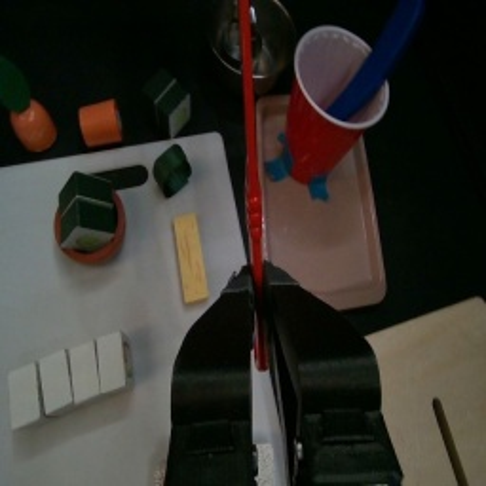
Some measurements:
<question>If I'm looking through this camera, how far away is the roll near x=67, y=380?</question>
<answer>0.250 meters</answer>
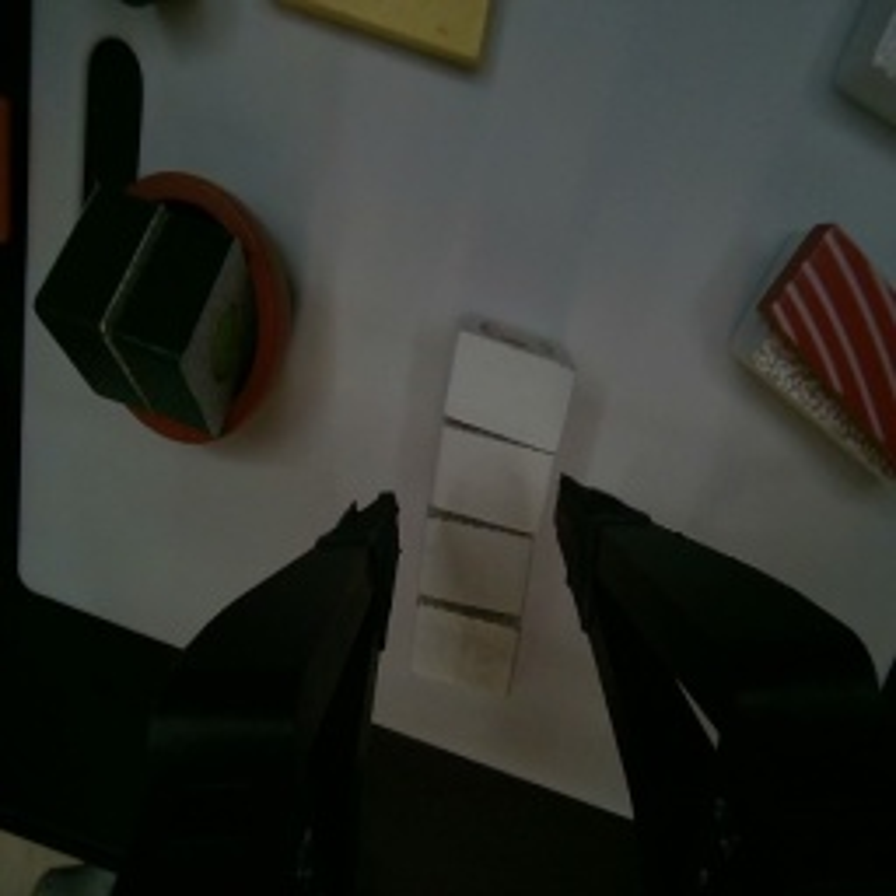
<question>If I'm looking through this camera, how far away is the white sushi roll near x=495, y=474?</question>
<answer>0.181 meters</answer>
